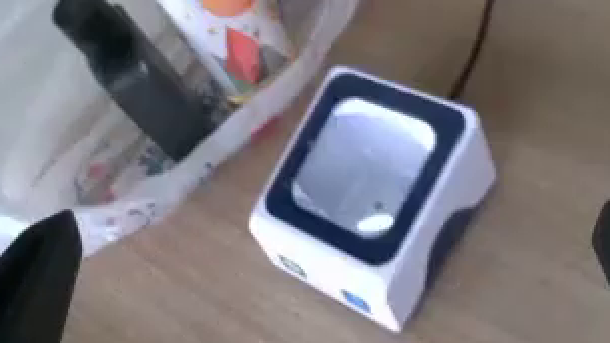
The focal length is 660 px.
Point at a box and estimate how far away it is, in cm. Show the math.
Location: (384, 177)
Opposite edges: (320, 288), (430, 95)
Span in pixels = sqrt((430 - 320)^2 + (288 - 95)^2) = 222 px
True span: about 12.3 cm
Depth = focal length * true span / span in pixels = 660 * 12.3 / 222 = 36.6 cm
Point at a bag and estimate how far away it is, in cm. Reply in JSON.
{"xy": [31, 147], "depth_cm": 48.7}
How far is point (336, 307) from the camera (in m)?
0.396
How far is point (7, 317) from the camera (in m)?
0.094
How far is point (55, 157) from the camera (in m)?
0.496
